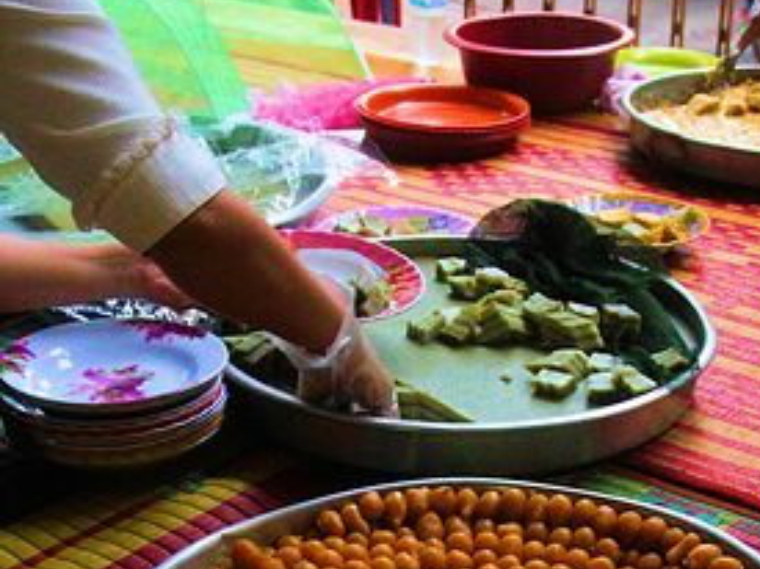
| lens-to-white plate with floral pattern at x=360, y=269 distance | 2.09 metres |
| depth of the red plastic bowl at x=540, y=56 | 2.77 metres |
| depth of point x=236, y=1 | 2.97 metres |
